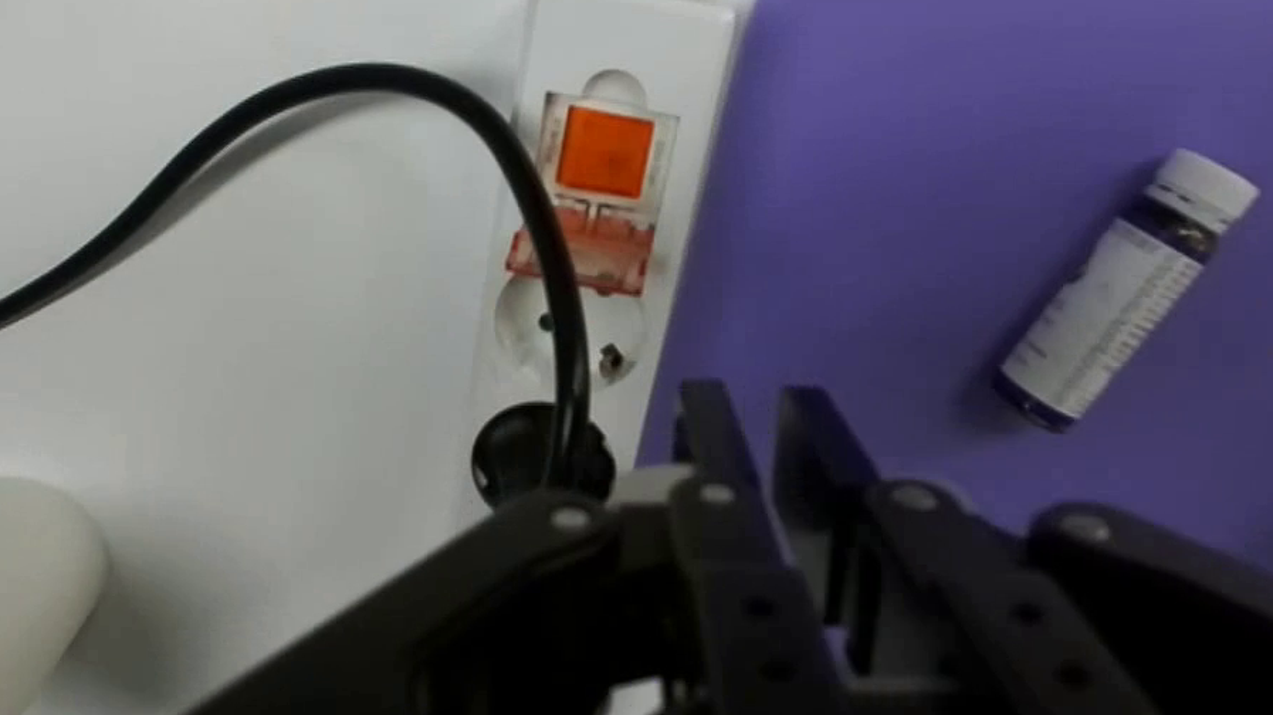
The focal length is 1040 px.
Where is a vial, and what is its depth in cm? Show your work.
Position in the image: (1153, 251)
Endpoints: (1024, 413), (1221, 166)
Size in pixels = √((1221 − 1024)² + (413 − 166)²) = 316 px
True size ≈ 7.8 cm
Depth = focal length × true size ÷ size in pixels = 1040 × 7.8 ÷ 316 = 25.7 cm
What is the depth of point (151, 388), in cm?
33.2
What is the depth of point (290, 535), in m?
0.345
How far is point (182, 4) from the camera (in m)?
0.288
